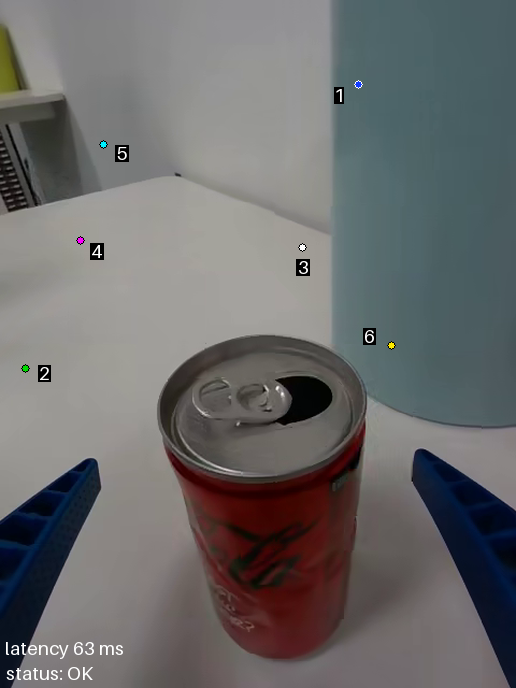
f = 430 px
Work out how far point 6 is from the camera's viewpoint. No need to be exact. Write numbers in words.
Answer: Twenty-two centimetres.
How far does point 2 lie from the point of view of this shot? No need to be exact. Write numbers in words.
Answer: Thirty centimetres.
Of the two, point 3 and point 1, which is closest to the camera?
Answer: Point 1.
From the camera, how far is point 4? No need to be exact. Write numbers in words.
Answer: Fifty-two centimetres.
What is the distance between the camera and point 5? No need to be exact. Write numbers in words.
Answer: One hundred eight centimetres.
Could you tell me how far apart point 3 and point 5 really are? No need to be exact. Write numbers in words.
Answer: Eighty-eight centimetres.
